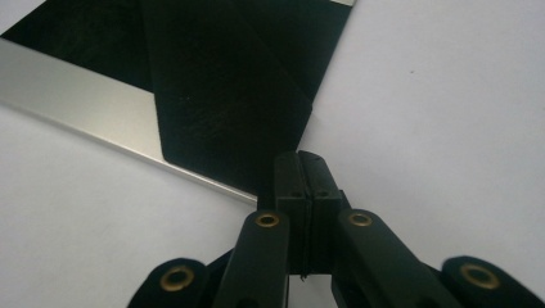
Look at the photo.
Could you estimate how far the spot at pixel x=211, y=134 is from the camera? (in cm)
10.8 centimetres.
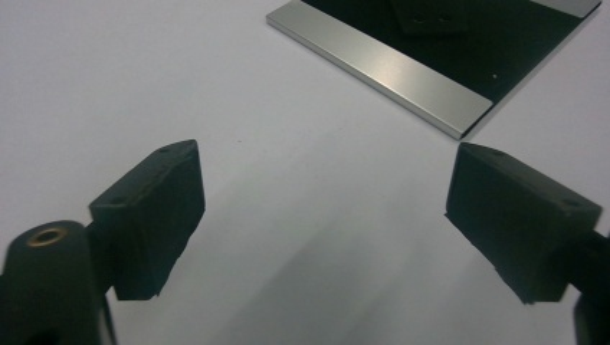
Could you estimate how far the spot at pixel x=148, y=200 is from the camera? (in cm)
7.2 centimetres.
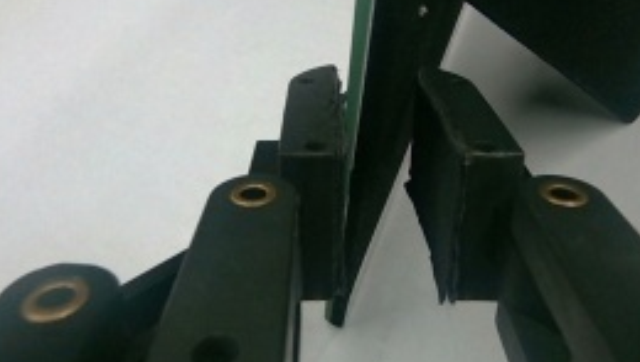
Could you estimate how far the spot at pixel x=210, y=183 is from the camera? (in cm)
20.0 centimetres.
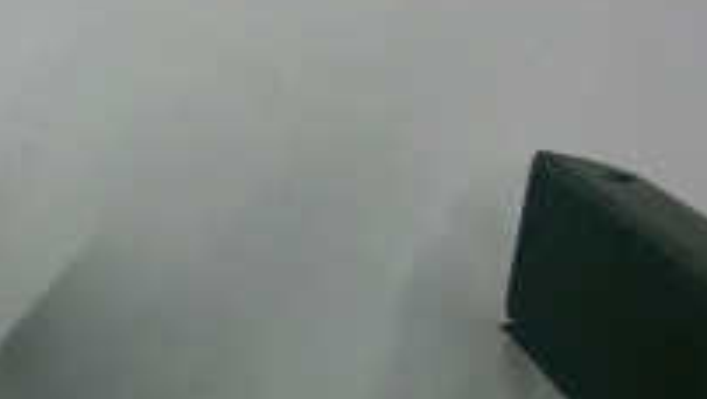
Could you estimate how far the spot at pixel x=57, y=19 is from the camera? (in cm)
12.7 centimetres.
